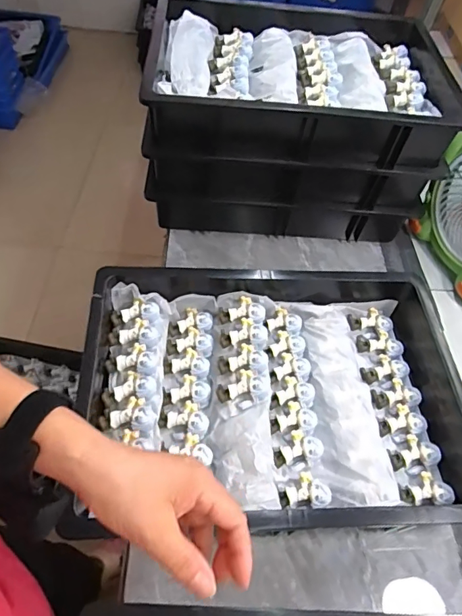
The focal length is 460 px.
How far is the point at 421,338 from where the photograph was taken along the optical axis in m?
0.66

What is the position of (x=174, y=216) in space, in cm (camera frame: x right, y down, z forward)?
(-9.5, -15.4, 74.8)

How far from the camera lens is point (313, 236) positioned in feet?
2.62

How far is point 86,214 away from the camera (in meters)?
2.13

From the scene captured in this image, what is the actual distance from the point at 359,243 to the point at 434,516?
0.46 meters

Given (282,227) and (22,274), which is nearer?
(282,227)

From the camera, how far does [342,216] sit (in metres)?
0.74

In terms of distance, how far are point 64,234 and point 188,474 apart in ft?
6.36

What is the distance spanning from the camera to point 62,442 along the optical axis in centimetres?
30.1

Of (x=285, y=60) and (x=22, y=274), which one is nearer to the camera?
(x=285, y=60)

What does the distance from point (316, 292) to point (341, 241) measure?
0.17 meters

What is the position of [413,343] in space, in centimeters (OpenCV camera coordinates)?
(26.4, 4.9, 66.7)

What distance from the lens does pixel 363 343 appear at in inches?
26.05

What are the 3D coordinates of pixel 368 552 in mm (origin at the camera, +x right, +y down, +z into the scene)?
(152, 268, 532)

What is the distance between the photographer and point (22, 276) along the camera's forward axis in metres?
2.08

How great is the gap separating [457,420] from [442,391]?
0.142 ft

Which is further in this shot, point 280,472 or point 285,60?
point 285,60

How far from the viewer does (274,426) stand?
57.6 centimetres

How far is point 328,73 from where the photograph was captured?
708 mm

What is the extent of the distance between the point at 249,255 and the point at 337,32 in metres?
0.47

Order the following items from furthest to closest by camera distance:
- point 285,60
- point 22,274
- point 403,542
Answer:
point 22,274 → point 285,60 → point 403,542

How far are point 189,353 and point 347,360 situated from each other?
0.21 meters

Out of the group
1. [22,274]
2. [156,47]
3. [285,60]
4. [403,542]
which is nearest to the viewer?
[403,542]
